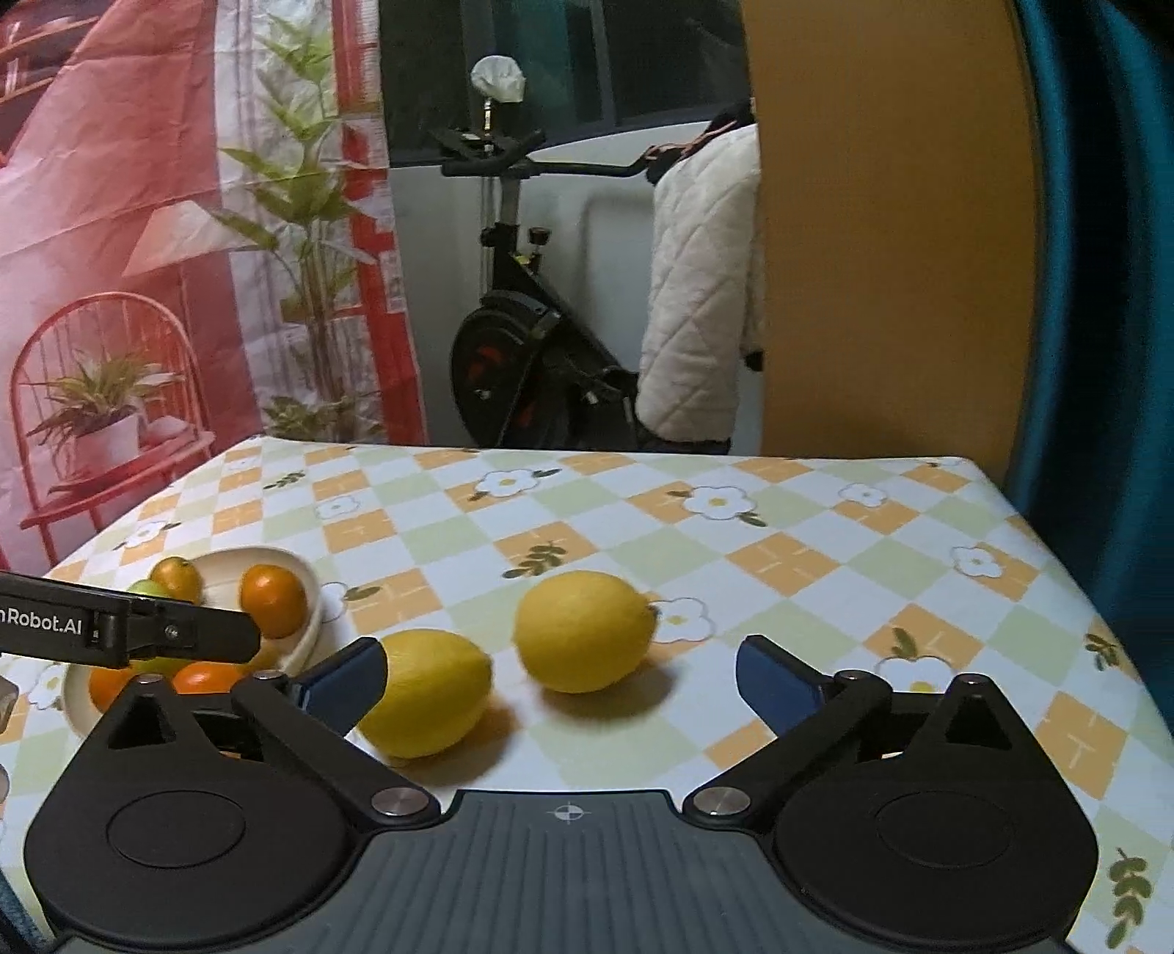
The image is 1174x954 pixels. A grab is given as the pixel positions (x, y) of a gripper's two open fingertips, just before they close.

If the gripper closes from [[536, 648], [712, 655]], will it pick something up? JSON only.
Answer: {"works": false, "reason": "finger_hits_object"}

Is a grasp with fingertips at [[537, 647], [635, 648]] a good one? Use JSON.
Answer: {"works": false, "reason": "too_narrow"}

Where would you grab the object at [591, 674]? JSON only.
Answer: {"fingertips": [[494, 641], [682, 652]]}

